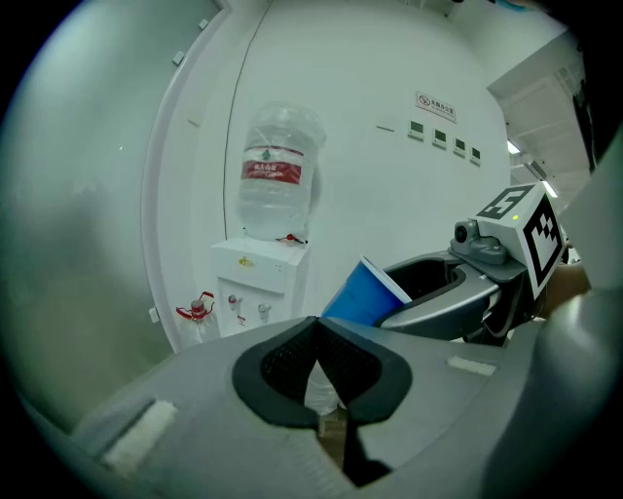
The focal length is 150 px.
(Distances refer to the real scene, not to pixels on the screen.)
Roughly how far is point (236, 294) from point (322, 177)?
1.866 feet

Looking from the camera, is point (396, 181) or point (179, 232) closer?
point (396, 181)

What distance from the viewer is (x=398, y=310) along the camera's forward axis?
0.296ft

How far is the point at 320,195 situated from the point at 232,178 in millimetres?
431

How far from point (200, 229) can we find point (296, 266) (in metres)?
0.665

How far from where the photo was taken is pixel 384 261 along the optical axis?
2.095ft

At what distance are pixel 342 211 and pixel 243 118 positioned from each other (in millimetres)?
674

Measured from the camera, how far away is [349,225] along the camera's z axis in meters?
0.623

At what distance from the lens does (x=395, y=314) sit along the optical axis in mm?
88

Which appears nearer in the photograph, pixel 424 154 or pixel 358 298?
pixel 358 298

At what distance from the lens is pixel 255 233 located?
459mm

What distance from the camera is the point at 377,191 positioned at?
0.581 meters

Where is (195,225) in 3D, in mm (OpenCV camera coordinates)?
(-656, -124, 689)

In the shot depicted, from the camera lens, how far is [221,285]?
44.6cm

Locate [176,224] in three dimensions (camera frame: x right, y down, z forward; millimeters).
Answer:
(-719, -123, 609)

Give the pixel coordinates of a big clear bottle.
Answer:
(276,172)

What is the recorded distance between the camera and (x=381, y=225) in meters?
0.608
